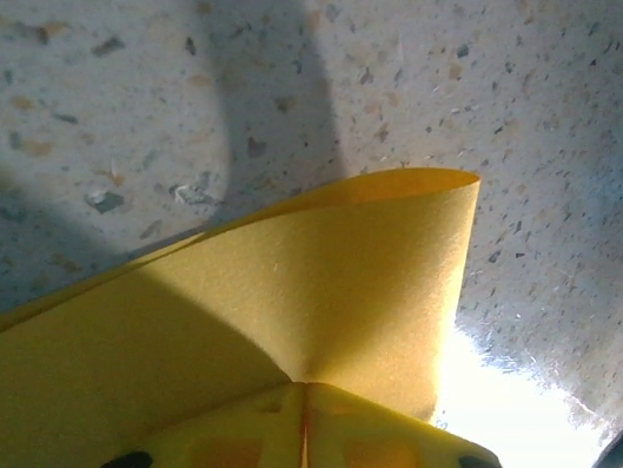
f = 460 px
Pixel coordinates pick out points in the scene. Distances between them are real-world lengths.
> How far do you reckon pixel x=455, y=367 is from pixel x=326, y=369?
approximately 5.3cm
> What is the distance between the camera and pixel x=358, y=335?
approximately 9.1cm
> Depth-wise, which is further back, pixel x=283, y=267 or pixel x=486, y=386?
pixel x=486, y=386
> What's the range from the camera to pixel x=368, y=244?
approximately 8.1cm
> Quick check: how far is pixel x=368, y=244 from pixel x=486, y=386?
approximately 9.2cm
